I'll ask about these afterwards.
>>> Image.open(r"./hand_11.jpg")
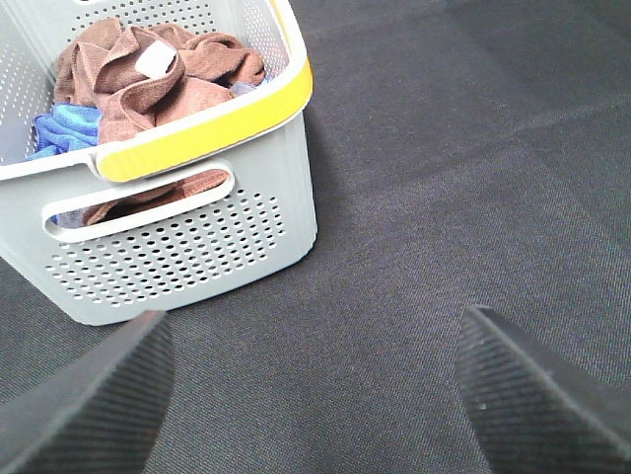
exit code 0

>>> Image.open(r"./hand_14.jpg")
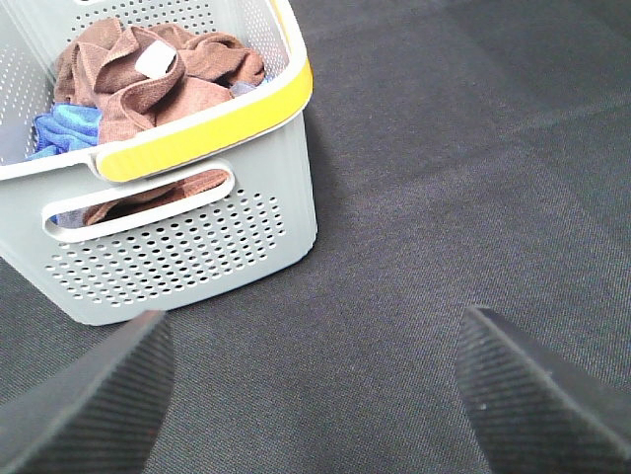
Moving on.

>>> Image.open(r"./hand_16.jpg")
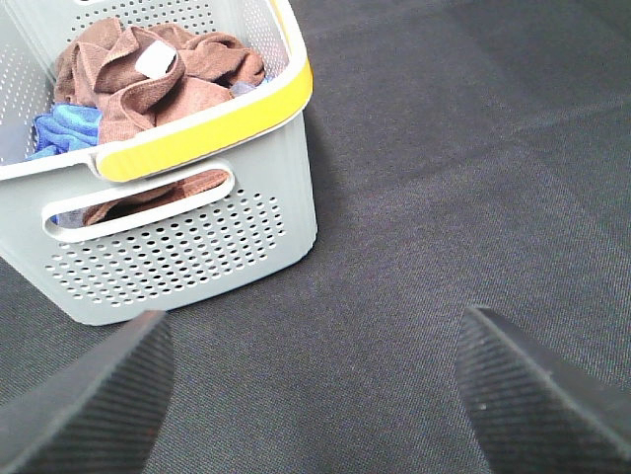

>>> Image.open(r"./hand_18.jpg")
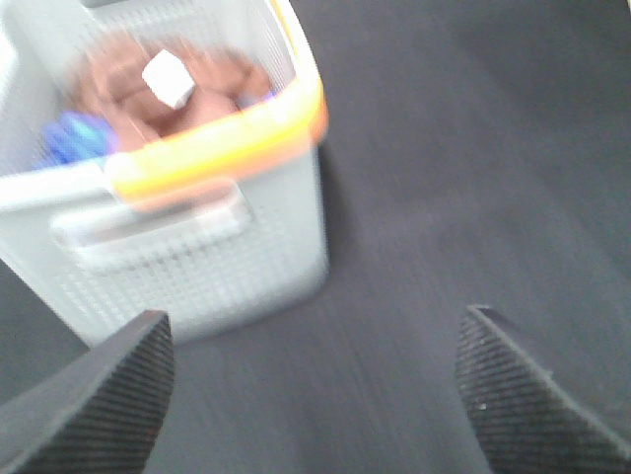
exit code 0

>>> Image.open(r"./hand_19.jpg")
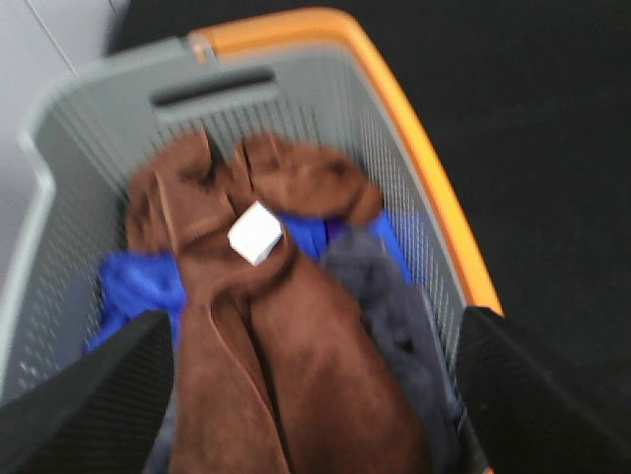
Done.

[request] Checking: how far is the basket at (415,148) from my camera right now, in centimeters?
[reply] Roughly 28.1 centimeters.
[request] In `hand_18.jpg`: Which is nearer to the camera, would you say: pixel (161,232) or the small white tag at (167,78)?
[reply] Pixel (161,232).
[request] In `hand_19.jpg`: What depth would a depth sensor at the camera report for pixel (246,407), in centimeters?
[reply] Roughly 28.2 centimeters.
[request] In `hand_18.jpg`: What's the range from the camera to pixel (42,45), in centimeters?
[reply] Roughly 55.2 centimeters.
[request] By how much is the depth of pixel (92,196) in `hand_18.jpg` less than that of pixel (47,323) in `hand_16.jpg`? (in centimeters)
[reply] 13.2 centimeters.
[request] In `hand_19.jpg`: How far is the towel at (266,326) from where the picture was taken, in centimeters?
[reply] Roughly 33.3 centimeters.
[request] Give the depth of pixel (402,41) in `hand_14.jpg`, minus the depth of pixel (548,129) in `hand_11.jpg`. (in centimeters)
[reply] 14.0 centimeters.
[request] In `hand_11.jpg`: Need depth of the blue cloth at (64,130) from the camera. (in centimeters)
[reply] Roughly 47.5 centimeters.
